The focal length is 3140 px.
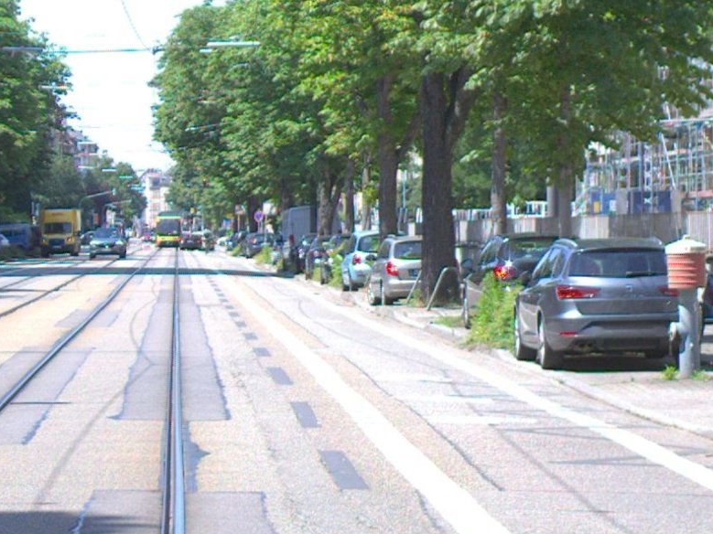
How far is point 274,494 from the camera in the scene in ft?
57.2

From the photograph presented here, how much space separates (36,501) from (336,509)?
1.67m

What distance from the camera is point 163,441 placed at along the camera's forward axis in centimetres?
2116

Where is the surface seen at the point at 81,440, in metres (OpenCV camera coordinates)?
(-1.88, 1.17, 21.30)

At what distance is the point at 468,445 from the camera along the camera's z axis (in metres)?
21.4

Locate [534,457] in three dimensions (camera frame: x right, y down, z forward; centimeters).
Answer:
(115, 123, 2048)

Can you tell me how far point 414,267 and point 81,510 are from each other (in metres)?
47.9

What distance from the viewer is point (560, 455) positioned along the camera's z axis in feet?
67.5

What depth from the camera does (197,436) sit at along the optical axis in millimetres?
22388

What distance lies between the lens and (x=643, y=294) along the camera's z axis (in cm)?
3394

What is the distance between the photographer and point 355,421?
77.0 feet

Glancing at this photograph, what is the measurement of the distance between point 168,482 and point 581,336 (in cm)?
1633

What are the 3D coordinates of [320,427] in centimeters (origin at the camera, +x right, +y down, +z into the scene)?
(-26, 116, 2294)

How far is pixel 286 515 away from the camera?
16.3 metres

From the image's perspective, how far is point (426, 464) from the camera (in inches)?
776
